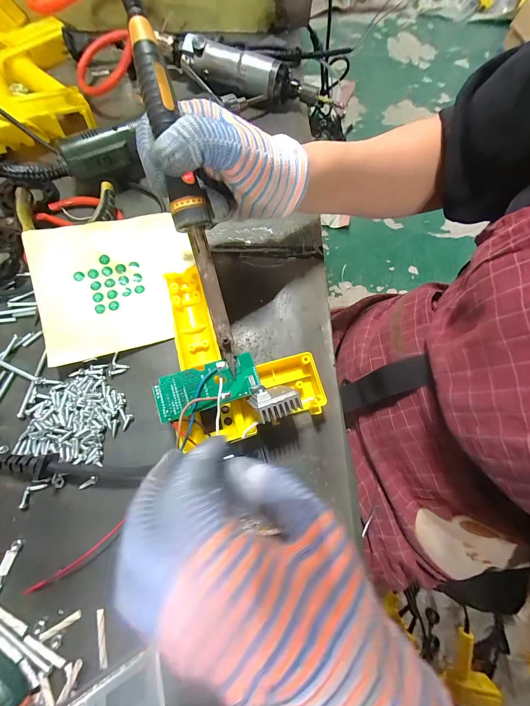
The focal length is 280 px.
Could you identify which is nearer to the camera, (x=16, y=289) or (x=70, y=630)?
(x=70, y=630)

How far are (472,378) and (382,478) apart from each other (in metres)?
0.165

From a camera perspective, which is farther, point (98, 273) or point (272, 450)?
point (98, 273)

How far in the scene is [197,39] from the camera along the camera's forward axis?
33.2 cm

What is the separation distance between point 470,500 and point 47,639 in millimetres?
337

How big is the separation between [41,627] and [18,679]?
0.076 ft

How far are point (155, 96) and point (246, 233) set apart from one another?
144mm

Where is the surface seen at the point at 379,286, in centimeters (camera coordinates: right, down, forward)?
(49.1, -28.4, 117.8)

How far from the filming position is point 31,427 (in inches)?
8.89

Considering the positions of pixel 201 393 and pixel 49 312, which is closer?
pixel 201 393

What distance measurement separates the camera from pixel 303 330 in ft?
0.862

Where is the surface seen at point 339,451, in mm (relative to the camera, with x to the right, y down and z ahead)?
(62, 83, 235)

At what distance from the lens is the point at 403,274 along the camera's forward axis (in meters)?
1.195

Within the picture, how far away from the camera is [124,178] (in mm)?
305

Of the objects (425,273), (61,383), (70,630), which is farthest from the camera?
(425,273)

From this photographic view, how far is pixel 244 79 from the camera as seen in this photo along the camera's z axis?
34.4 cm

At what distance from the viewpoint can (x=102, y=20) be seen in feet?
1.335

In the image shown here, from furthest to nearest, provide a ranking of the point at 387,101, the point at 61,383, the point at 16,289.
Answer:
the point at 387,101, the point at 16,289, the point at 61,383

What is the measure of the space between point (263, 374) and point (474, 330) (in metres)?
0.161

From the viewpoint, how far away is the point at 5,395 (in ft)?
0.776

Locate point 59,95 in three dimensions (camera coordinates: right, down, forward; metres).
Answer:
(-0.248, -0.311, 0.326)

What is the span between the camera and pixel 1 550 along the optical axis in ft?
0.662

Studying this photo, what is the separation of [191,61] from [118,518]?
20.40 inches
